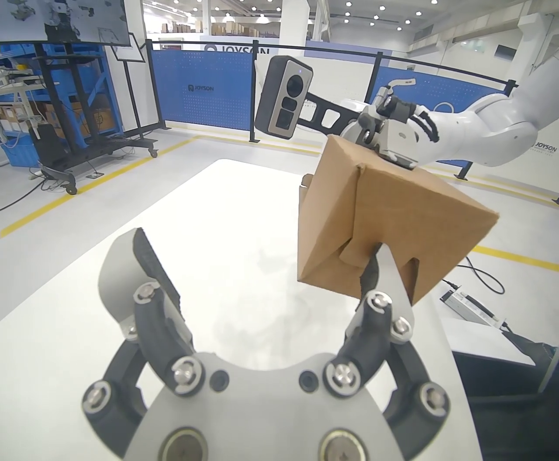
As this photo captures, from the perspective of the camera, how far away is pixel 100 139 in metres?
2.09

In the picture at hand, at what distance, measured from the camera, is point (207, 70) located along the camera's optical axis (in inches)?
104.87

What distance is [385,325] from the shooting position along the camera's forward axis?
73 millimetres

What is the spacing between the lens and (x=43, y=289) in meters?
0.28

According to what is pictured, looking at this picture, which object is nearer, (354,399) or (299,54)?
(354,399)

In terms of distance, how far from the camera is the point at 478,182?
261.1cm

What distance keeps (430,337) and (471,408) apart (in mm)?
451

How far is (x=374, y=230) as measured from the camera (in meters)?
0.11

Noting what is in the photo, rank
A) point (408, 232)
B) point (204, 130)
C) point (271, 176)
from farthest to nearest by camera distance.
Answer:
1. point (204, 130)
2. point (271, 176)
3. point (408, 232)

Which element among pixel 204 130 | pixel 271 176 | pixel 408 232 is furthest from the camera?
pixel 204 130

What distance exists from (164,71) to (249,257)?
3607mm

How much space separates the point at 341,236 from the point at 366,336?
0.06 meters

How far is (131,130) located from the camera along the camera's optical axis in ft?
8.79

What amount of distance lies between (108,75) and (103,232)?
2.16 meters

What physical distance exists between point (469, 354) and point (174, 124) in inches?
161.52

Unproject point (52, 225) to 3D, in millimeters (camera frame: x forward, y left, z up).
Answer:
(1262, 1385, 57)

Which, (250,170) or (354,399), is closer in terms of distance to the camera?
(354,399)

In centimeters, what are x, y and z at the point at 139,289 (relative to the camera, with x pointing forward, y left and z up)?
(7.7, 4.8, -2.1)

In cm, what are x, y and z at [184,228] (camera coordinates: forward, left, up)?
(42.4, 16.7, 1.1)

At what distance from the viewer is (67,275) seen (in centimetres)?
30.4

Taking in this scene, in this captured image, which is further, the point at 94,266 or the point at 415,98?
the point at 415,98

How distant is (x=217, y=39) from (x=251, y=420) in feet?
14.28

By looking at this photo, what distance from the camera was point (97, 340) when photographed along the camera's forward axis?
0.788 feet
